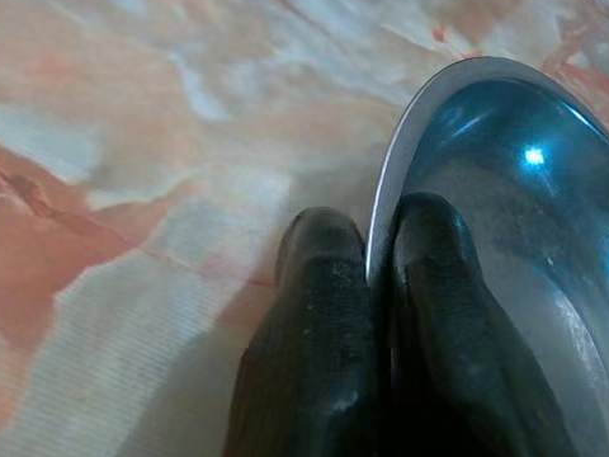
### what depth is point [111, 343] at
I'd estimate 12 centimetres.

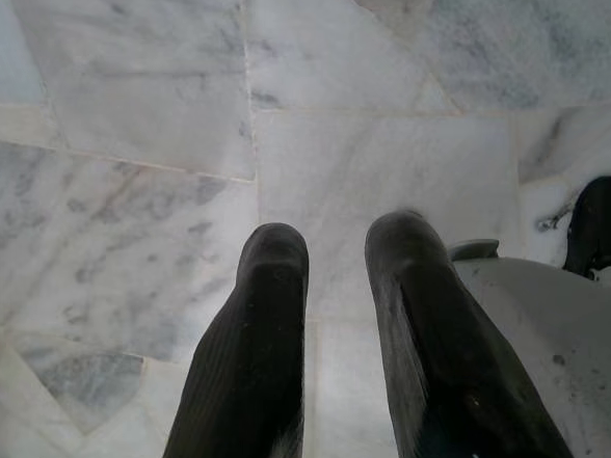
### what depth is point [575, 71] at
I'd estimate 56 centimetres.

